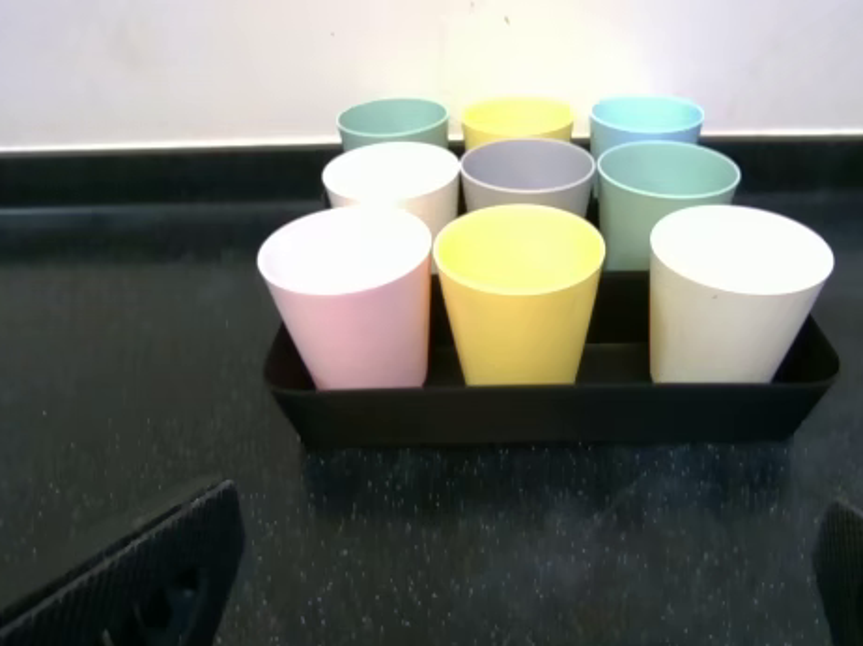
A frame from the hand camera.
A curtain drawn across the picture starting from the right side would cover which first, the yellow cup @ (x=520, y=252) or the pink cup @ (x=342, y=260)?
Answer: the yellow cup
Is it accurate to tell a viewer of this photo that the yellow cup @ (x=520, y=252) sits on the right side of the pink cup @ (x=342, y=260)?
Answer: yes
